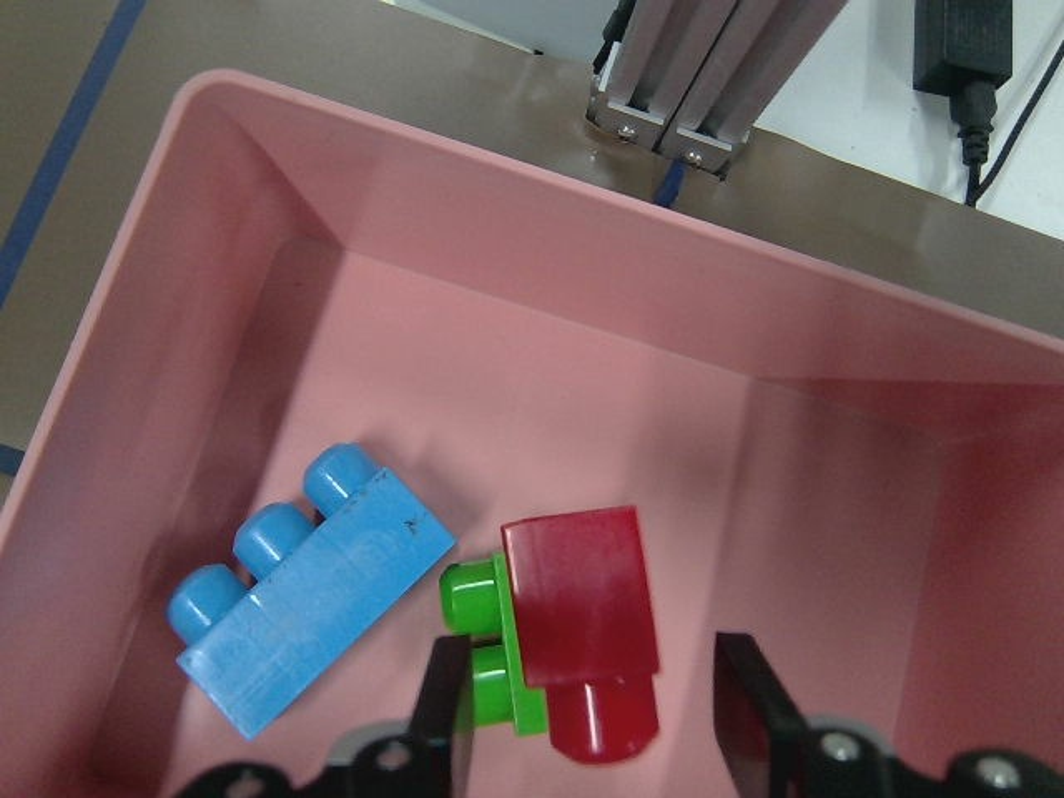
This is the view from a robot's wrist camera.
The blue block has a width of 57 mm.
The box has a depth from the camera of 336 mm.
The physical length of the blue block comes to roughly 94 mm.
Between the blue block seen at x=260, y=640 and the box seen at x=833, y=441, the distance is 244 mm.
